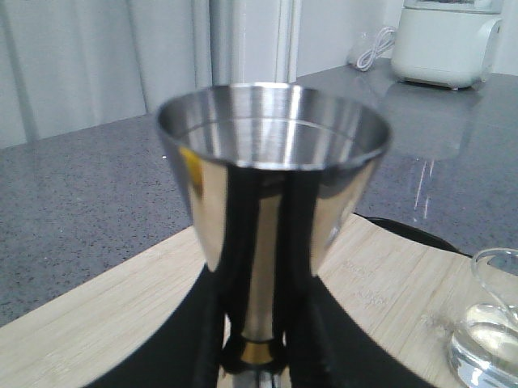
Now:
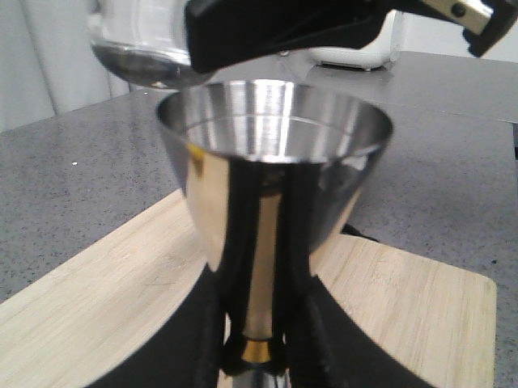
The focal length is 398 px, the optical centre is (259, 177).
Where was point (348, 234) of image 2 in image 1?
[443, 249]
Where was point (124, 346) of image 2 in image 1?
hidden
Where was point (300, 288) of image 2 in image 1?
on the gripper
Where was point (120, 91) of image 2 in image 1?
hidden
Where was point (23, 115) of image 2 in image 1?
[120, 111]
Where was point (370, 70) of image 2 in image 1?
[457, 90]
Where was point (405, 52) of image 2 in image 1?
[495, 74]
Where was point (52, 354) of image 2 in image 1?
[148, 326]
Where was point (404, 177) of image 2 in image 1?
[501, 199]
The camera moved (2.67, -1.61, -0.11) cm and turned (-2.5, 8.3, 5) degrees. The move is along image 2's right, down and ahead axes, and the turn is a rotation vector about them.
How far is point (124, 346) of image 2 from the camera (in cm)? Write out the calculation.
In image 1: hidden, so can't triangulate
Depth by eye ≈ 23.2 cm
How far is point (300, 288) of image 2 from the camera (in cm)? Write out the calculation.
In image 1: it moves with the camera, so can't triangulate
Depth by eye ≈ 8.4 cm
